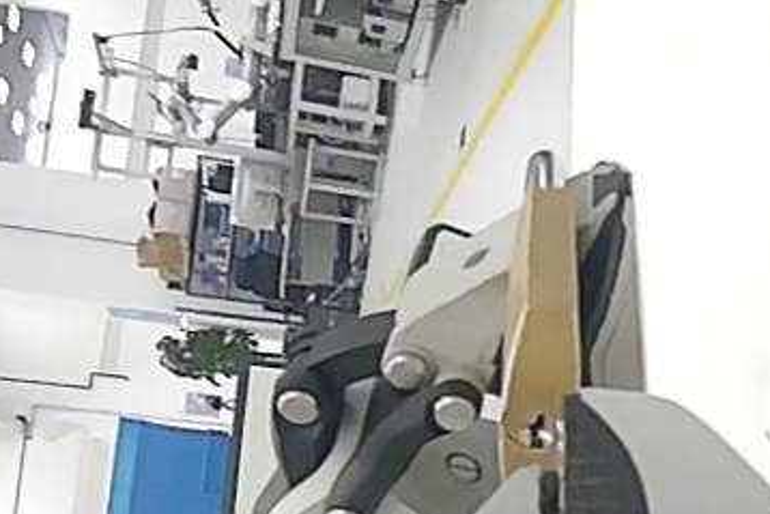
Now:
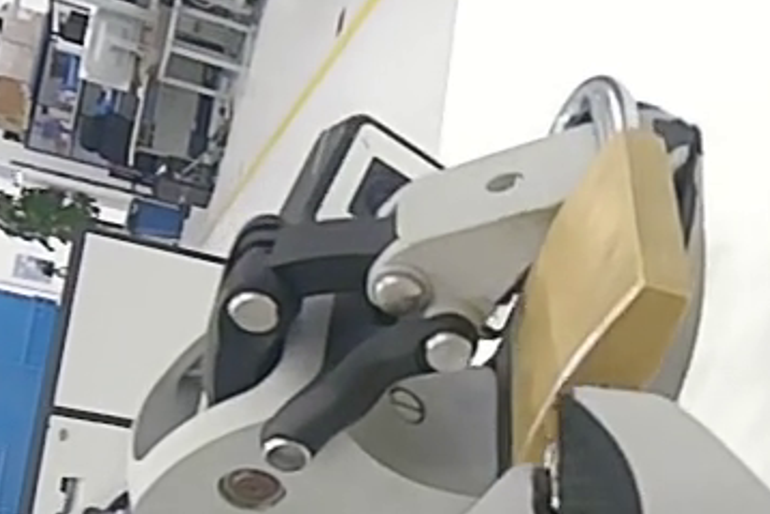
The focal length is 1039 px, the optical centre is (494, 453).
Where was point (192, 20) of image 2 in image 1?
[326, 157]
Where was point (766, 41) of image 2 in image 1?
out of view
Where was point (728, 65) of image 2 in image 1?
out of view
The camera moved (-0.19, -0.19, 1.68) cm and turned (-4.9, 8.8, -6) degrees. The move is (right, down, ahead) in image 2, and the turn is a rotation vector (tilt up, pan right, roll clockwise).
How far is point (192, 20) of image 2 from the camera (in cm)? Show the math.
Match in image 1: (326, 157)
Lens distortion: small
With the camera's turn undone = (326, 157) rotated by (4.9, -8.8, 6) degrees = (189, 20)
Disparity in x = 189 - 192 = -3 px, too small to triangulate
Estimated depth ≈ 517.5 cm
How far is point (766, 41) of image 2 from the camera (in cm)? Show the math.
Match in image 1: out of view, so can't triangulate
Estimated depth ≈ 30.4 cm
